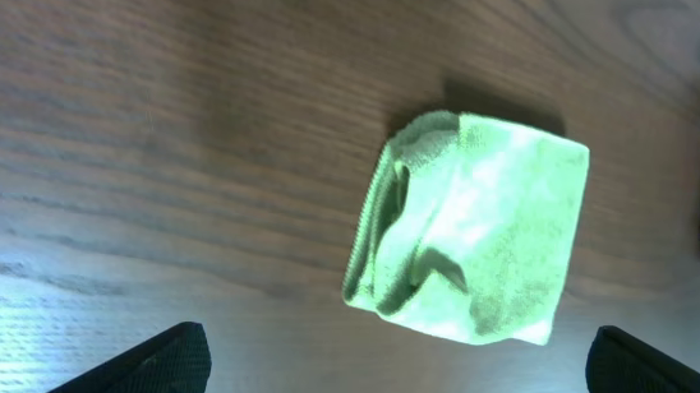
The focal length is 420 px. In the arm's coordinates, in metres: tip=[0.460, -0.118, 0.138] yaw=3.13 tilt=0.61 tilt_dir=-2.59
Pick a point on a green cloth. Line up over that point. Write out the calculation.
Green cloth: pixel (460, 260)
Going straight down, the gripper lands at: (251, 227)
Error right in the image ≈ 0.120 m
Error up in the image ≈ -0.029 m
Image right, in the arm's axes = (cos(yaw), sin(yaw)) = (cos(3.13), sin(3.13)) = (-1.000, 0.012)
Image up, in the arm's axes = (-sin(yaw), cos(yaw)) = (-0.012, -1.000)
Move = error right × image right + error up × image up = 0.120 × (-1.000, 0.012) + (-0.029) × (-0.012, -1.000) = (-0.120, 0.030) m
Target = tip + move = (0.460, -0.118) + (-0.120, 0.030) = (0.340, -0.088) m
Distance to move = √((-0.120)² + 0.030²) = 0.124 m
Lined up already (within 0.02 m)? 0.124 ≥ 0.02, so no
